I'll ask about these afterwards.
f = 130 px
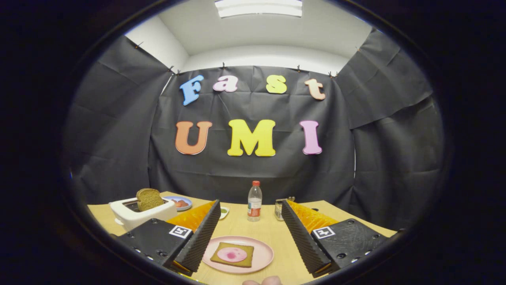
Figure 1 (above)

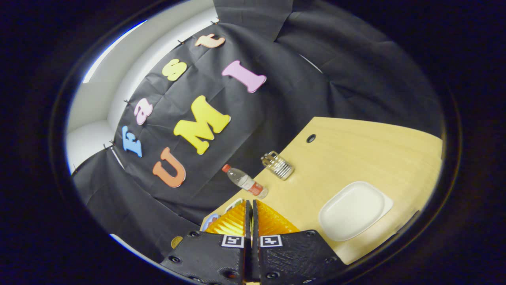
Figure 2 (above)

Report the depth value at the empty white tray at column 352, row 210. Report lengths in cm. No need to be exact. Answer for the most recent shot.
17
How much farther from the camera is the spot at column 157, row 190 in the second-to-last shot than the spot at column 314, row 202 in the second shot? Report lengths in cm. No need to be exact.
48
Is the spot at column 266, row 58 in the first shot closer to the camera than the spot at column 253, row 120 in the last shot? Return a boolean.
False
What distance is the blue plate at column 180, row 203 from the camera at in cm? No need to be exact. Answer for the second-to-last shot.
56
